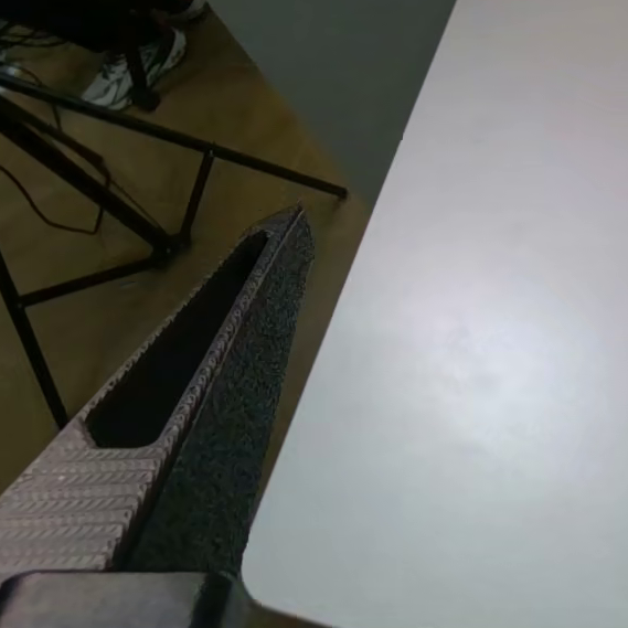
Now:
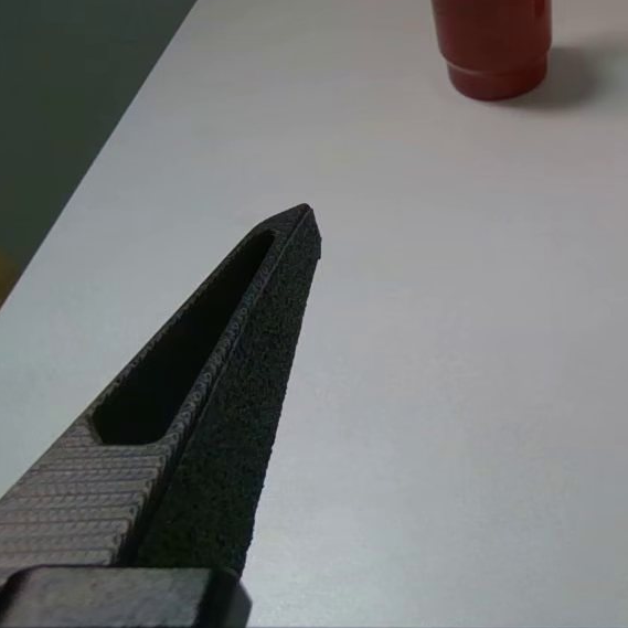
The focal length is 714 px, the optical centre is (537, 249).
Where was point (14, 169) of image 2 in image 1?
[315, 61]
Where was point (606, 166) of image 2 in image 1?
out of view
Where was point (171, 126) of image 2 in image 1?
[457, 113]
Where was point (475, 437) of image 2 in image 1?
out of view
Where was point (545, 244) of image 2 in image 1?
out of view
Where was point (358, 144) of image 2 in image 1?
[614, 156]
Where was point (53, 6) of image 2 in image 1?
out of view
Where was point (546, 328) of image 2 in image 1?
out of view
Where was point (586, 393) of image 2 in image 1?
out of view
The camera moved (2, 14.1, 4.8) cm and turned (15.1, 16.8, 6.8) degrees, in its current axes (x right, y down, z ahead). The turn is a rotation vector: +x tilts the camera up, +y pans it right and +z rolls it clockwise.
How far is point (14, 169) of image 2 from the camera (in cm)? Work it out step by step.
Same point in image 1: (315, 61)
Lens distortion: small
Without the rotation = (315, 61) rotated by (-15.1, -16.8, -6.8) degrees = (53, 285)
Shift in y = 285 - 169 = 116 px
Pixels from centre = 285 - 249 = 36 px
Depth = (focal length · move down - pixels from centre · move ahead) / shift = (714 · 14.1 - 36 · 4.8) / 116 = (10067.4 - 172.8) / 116 = 9894.6 / 116 = 85.3 cm
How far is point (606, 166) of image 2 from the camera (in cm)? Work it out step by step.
Same point in image 1: out of view, so can't triangulate
Depth ≈ 43.7 cm
